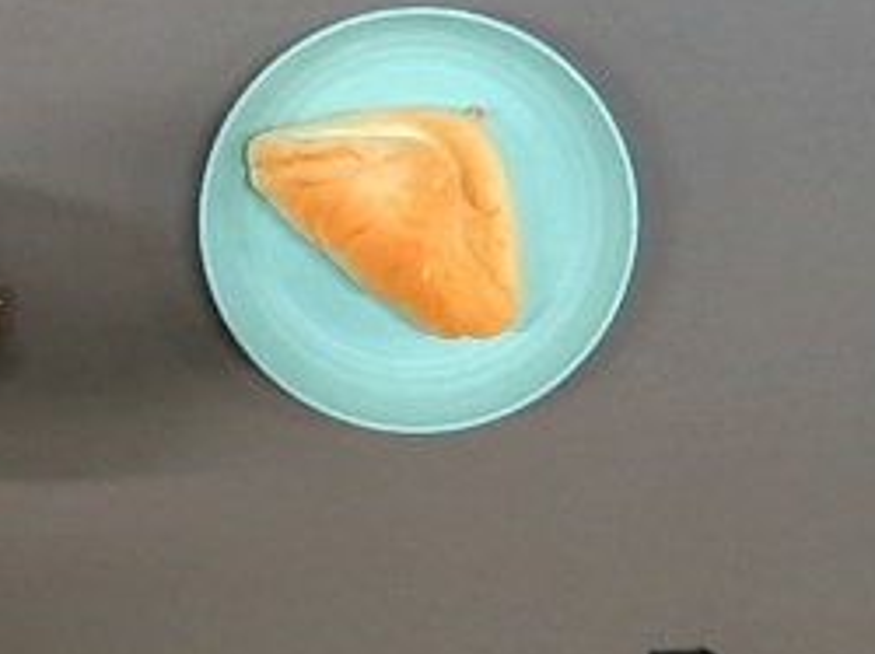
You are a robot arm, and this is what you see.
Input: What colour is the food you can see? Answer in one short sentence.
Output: The food is golden brown.
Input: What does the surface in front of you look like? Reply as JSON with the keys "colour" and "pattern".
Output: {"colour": "grey", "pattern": "plain"}
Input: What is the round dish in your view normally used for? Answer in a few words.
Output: Serving or holding food.
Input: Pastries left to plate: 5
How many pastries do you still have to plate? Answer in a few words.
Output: 5 pastries
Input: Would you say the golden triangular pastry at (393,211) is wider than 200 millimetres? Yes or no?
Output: no
